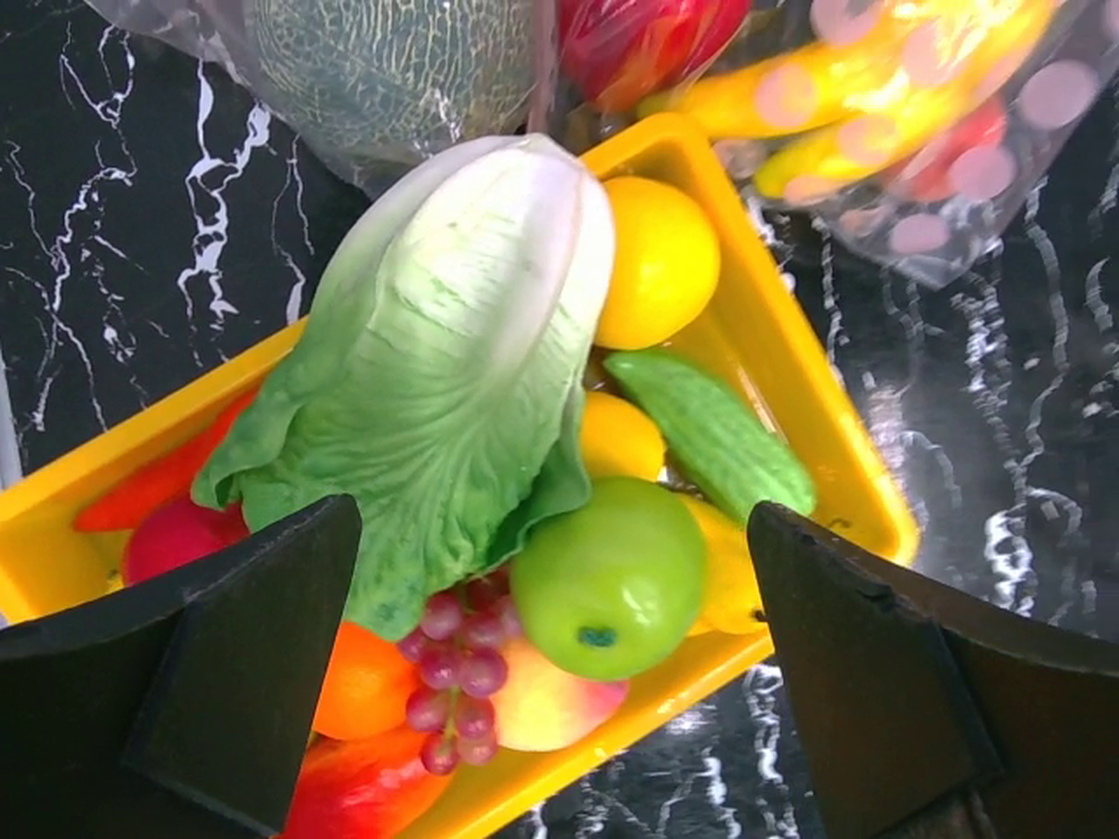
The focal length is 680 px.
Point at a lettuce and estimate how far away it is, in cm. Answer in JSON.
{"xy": [439, 350], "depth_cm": 21.5}
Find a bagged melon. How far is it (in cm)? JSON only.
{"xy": [394, 72], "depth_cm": 25.2}
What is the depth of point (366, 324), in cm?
21.0
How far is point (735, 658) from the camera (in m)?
0.32
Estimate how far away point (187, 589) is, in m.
0.09
